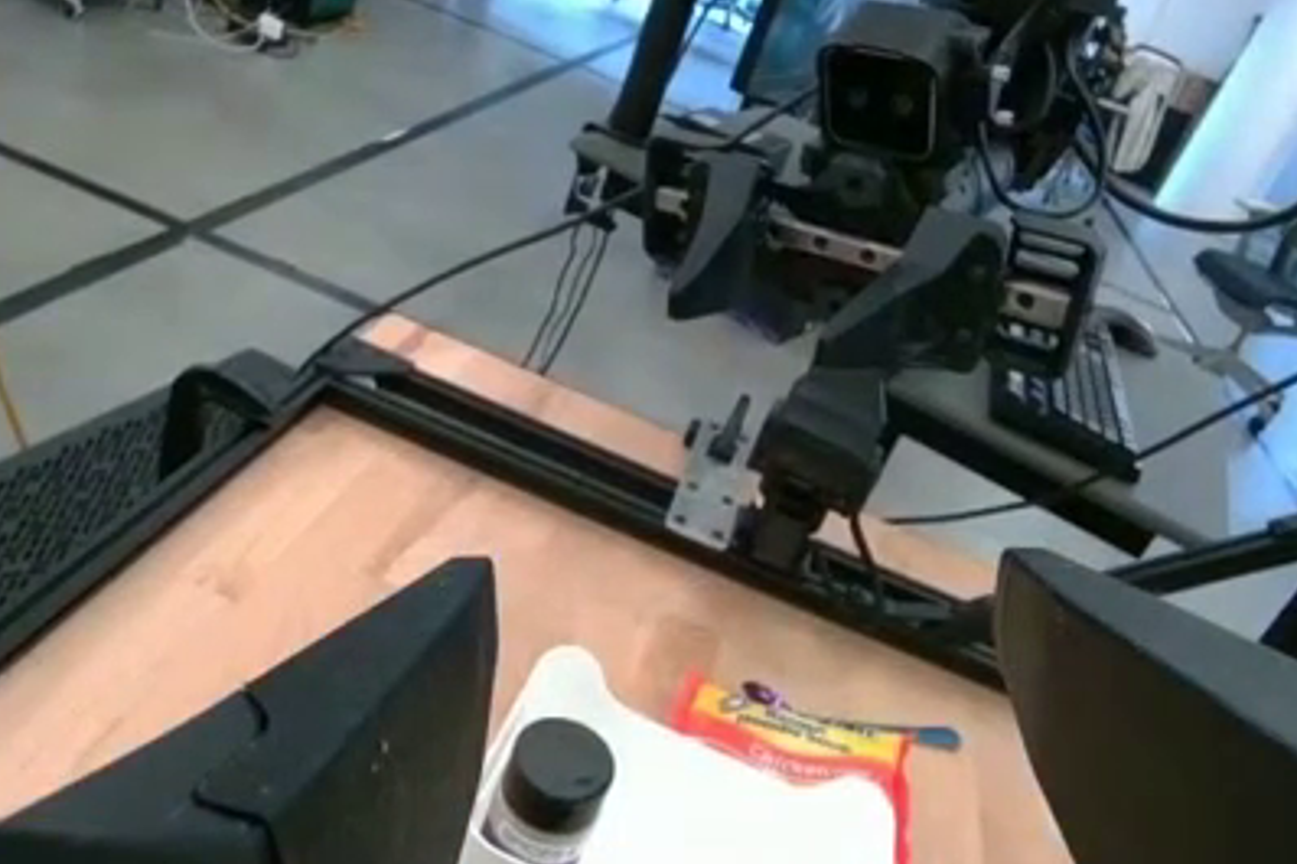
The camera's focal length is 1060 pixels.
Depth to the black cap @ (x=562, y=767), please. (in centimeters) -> 43.9cm
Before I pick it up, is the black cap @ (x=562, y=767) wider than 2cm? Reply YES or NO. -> YES
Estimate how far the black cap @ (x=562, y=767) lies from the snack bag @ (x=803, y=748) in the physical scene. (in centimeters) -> 21.8cm
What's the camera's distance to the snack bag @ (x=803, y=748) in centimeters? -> 61.0cm
